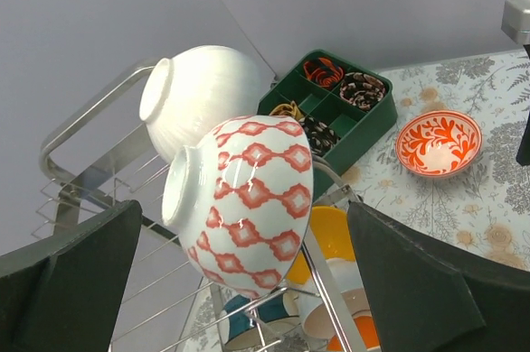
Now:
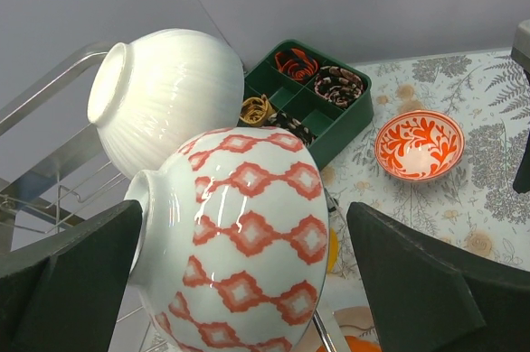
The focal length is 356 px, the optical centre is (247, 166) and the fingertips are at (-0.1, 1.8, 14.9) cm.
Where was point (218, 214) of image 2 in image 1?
[233, 178]
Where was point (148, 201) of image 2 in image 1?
[185, 167]
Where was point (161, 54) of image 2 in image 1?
[195, 65]
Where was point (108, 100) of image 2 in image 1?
[156, 102]
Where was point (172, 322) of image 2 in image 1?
[198, 253]
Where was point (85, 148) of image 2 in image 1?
[135, 146]
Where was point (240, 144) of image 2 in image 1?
[253, 129]
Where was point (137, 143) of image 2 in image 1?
[178, 134]
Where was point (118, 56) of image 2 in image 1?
[163, 68]
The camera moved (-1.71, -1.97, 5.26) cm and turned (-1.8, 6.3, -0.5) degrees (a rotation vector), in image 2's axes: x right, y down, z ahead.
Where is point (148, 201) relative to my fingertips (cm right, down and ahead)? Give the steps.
In image 1: (185, 167)
Lens distortion: small
Corrected for the turn = (185, 167) rotated by (1.8, -6.3, 0.5) degrees = (144, 155)
Disparity in y = 155 − 201 = -46 px
Pixels from centre = 155 − 166 = -11 px
Depth = (focal length × move down − pixels from centre × move ahead) ÷ disparity = (356 × (-1.97) − (-11) × 5.26) ÷ (-46) = (-701.32 − (-57.86)) ÷ (-46) = -643.46 ÷ (-46) = 14.0 cm
Right of the camera = (x − centre x) × depth ÷ focal length = (148 − 247) × 14.0 ÷ 356 = -3.9 cm
Down from the camera = (y − centre y) × depth ÷ focal length = (201 − 166) × 14.0 ÷ 356 = 1.4 cm
Offset = (right, down, depth) − fingertips = (-3.9, 1.4, 14.0) − (-0.1, 1.8, 14.9) = (-3.8, -0.4, -0.9) cm
If I closed now, would that point be between the fingertips? maybe
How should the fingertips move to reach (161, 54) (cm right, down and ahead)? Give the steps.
In image 1: (195, 65)
Lens distortion: small
Corrected for the turn = (195, 65) rotated by (1.8, -6.3, 0.5) degrees = (154, 50)
Disparity in x = 154 − 161 = -7 px, too small to triangulate
Depth ≈ 21.0 cm
Right of the camera = (x − centre x) × depth ÷ focal length = (161 − 247) × 21.0 ÷ 356 = -5.1 cm
Down from the camera = (y − centre y) × depth ÷ focal length = (54 − 166) × 21.0 ÷ 356 = -6.6 cm
Offset = (right, down, depth) − fingertips = (-5.1, -6.6, 21.0) − (-0.1, 1.8, 14.9) = (-5.0, -8.4, 6.1) cm
If I closed now, would that point be between the fingertips? no
